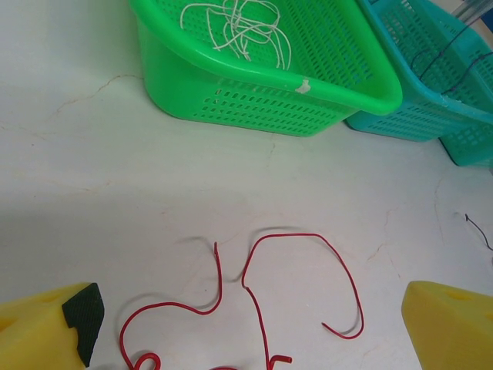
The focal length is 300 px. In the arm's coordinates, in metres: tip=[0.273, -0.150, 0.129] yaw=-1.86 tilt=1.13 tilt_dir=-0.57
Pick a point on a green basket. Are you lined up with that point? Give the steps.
Green basket: at (343, 72)
Where the gripper would land, going straight down: (153, 342)
Offset right in the image ~ 0.150 m
Offset up in the image ~ 0.271 m
Image right, in the arm's axes = (cos(yaw), sin(yaw)) = (cos(-1.86), sin(-1.86)) = (-0.285, -0.958)
Image up, in the arm's axes = (-sin(yaw), cos(yaw)) = (0.958, -0.285)
Move = offset right * image right + offset up * image up = 0.150 * (-0.285, -0.958) + 0.271 * (0.958, -0.285) = (0.217, -0.221) m
Goal = tip + move = (0.273, -0.150) + (0.217, -0.221) = (0.490, -0.371) m
Length of the move = sqrt(0.217**2 + (-0.221)**2) = 0.310 m
Lined up (within 0.02 m)? 0.310 >= 0.02, so no
